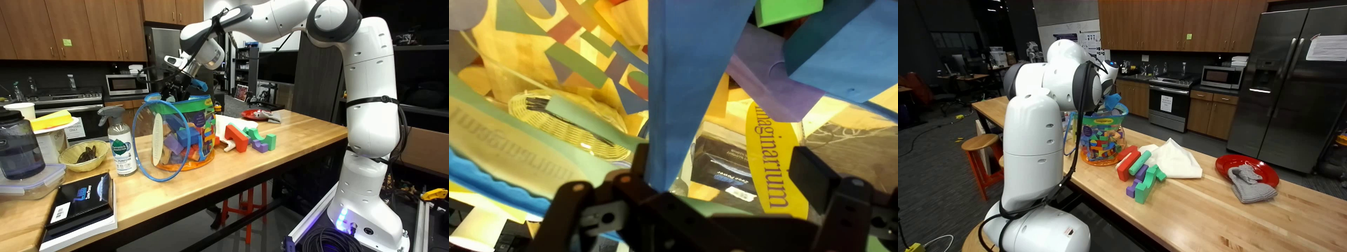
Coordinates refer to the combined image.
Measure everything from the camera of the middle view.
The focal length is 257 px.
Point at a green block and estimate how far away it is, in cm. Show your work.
Location: (789, 10)
Edges: (755, 13), (812, 13)
Span in the image = 812 − 755 = 57 px
Physical span ≈ 3.6 cm
Distance from the camera = focal length × physical span ÷ span in the image = 257 × 3.6 ÷ 57 = 16.2 cm
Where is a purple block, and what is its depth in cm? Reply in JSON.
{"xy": [765, 76], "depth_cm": 22.1}
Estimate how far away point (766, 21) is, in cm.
17.3
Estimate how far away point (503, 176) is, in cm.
14.0
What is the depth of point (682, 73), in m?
0.147
